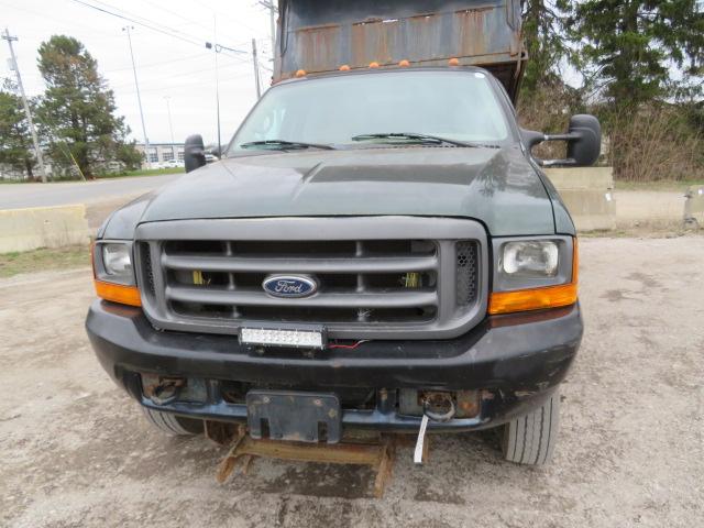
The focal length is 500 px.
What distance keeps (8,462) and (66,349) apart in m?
1.73

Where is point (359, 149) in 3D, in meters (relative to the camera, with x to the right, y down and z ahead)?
(0.04, -0.66, 2.86)

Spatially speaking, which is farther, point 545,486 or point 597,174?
point 597,174

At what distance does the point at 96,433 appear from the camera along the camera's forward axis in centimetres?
304

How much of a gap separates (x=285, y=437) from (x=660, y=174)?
745 inches

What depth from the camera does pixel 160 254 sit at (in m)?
2.06

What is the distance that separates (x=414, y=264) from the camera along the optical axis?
181 cm

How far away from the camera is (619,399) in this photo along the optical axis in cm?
315

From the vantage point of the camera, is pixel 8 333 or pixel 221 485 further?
pixel 8 333

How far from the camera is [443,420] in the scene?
1892mm

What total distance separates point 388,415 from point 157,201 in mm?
1363

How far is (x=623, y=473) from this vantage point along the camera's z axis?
2.44 meters

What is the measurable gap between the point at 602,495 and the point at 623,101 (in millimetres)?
19363

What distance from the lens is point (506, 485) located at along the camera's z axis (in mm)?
2400

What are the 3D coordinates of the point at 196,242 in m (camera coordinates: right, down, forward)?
(-0.64, -0.09, 2.05)

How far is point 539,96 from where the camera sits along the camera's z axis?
17719 mm

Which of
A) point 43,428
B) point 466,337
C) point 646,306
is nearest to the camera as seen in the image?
point 466,337

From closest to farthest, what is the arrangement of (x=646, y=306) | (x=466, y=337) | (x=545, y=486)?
1. (x=466, y=337)
2. (x=545, y=486)
3. (x=646, y=306)

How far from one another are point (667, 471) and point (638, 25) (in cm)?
2096

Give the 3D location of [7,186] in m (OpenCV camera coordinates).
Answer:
(-24.16, -5.43, 35.03)

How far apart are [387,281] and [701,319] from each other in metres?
3.87

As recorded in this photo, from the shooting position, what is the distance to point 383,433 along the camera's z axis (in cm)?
225

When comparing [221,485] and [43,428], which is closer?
[221,485]
